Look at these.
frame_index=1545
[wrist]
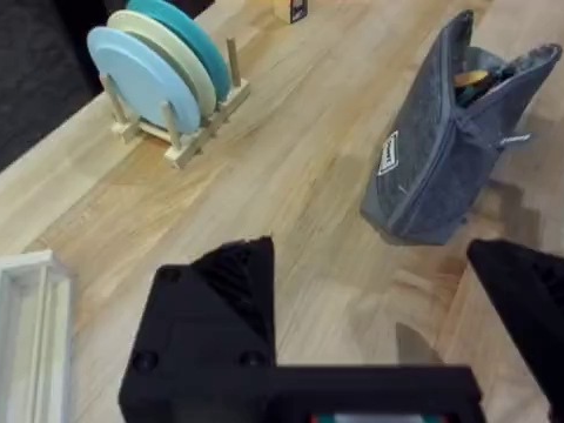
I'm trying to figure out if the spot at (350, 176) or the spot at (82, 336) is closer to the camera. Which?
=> The spot at (82, 336)
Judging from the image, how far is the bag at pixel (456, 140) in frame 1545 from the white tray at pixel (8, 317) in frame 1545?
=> Roughly 13 in
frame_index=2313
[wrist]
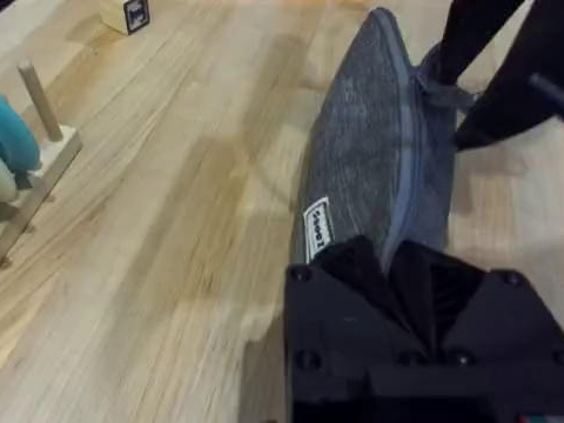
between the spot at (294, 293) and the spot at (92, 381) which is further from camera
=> The spot at (92, 381)
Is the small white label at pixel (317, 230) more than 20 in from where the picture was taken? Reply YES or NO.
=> NO
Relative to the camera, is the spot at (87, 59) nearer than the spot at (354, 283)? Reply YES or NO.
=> NO
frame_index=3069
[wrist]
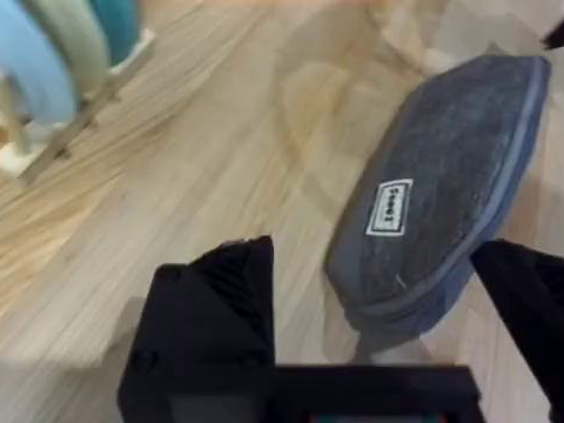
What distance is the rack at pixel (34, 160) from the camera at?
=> Roughly 8 in
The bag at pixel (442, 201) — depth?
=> Roughly 9 in
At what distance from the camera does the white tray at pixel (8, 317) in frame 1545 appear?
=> Roughly 12 in
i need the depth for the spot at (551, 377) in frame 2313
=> Roughly 4 in
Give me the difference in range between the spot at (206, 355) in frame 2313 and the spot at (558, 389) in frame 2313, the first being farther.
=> Roughly 5 in
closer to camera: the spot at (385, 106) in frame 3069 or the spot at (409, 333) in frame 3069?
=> The spot at (409, 333) in frame 3069
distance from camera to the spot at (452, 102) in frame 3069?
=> Roughly 10 in
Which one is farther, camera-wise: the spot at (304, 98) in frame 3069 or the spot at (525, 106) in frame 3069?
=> The spot at (304, 98) in frame 3069
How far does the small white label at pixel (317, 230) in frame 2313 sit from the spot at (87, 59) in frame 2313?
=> Roughly 10 in
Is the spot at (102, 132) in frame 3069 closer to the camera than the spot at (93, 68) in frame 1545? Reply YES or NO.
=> YES
